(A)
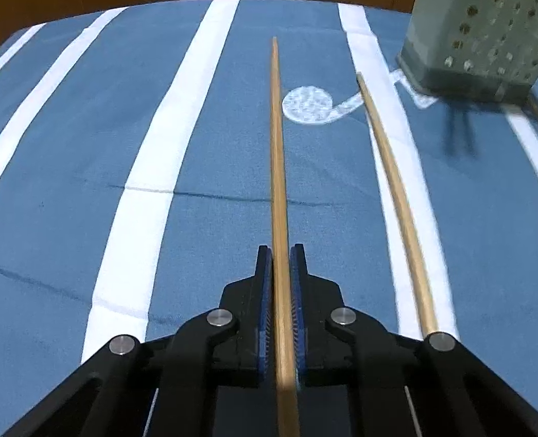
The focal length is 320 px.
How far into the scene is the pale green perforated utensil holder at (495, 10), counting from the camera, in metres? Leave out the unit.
0.135

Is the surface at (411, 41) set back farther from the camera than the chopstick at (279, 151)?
Yes

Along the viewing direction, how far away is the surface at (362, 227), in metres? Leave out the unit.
0.148

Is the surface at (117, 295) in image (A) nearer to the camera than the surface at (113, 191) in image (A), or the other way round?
surface at (117, 295) in image (A)

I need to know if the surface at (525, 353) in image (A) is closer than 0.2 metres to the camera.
Yes

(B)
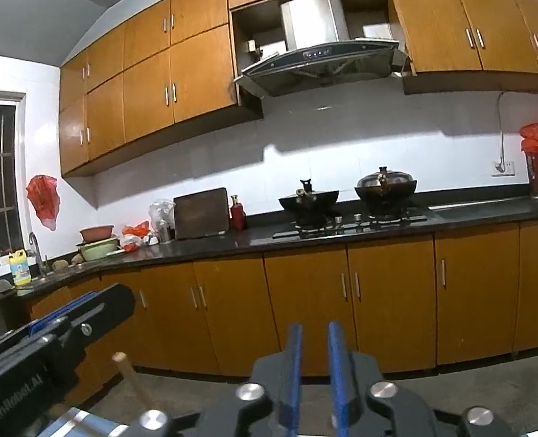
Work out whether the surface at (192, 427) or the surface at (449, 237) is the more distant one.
surface at (449, 237)

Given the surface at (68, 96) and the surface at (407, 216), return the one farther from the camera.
surface at (68, 96)

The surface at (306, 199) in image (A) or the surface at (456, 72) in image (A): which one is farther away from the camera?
surface at (456, 72) in image (A)

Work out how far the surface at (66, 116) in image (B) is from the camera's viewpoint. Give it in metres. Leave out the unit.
2.084

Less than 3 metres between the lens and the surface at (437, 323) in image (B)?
Yes

